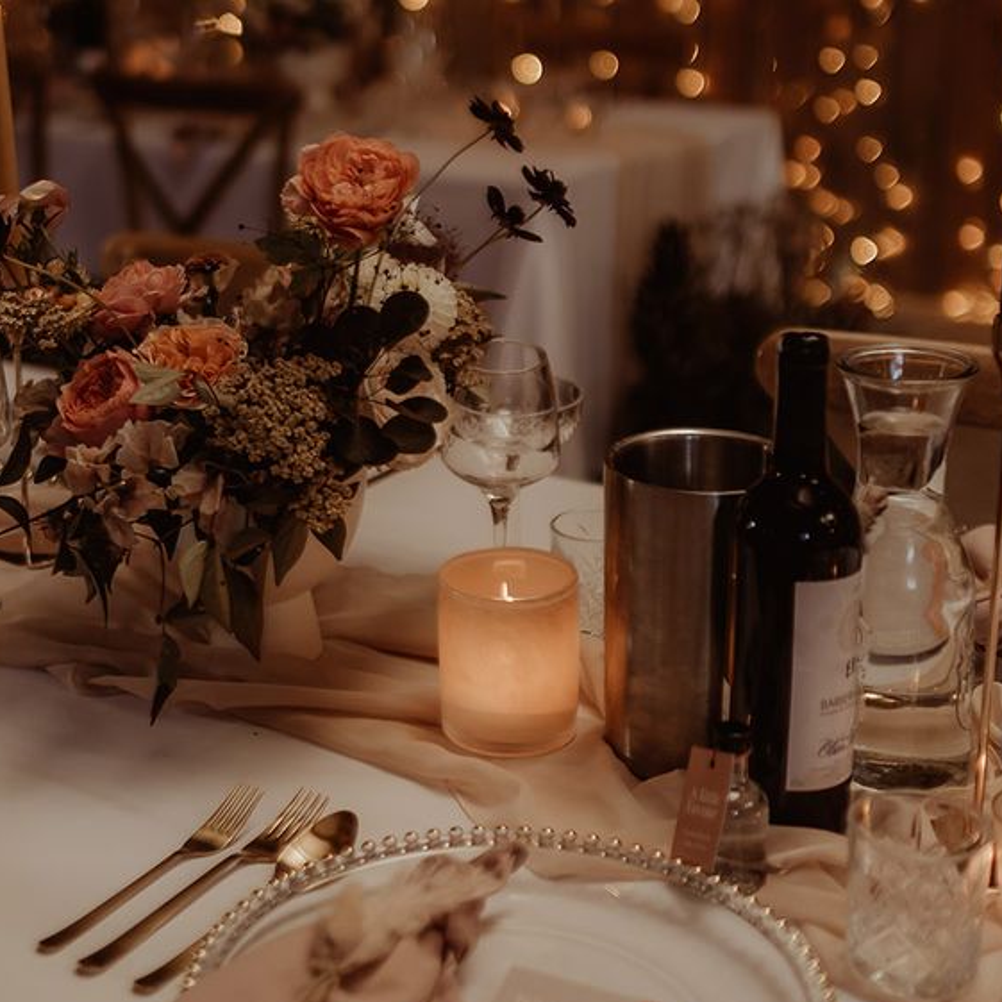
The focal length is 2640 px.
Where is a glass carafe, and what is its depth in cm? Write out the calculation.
Pixel: (911, 568)
Edges: (904, 347), (918, 786)
Size in pixels = sqrt((918 - 904)^2 + (786 - 347)^2) = 439 px
Physical size ≈ 27.0 cm
Distance = focal length * physical size / size in pixels = 2640 * 27.0 / 439 = 162.4 cm
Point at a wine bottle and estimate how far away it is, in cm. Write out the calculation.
Pixel: (799, 604)
Edges: (799, 333), (799, 822)
Size in pixels = 822 - 333 = 489 px
Physical size ≈ 27.8 cm
Distance = focal length * physical size / size in pixels = 2640 * 27.8 / 489 = 150.1 cm
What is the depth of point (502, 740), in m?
1.683
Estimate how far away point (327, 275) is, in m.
1.667
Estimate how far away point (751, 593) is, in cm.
151.2
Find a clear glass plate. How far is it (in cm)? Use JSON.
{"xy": [620, 958], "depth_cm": 142.9}
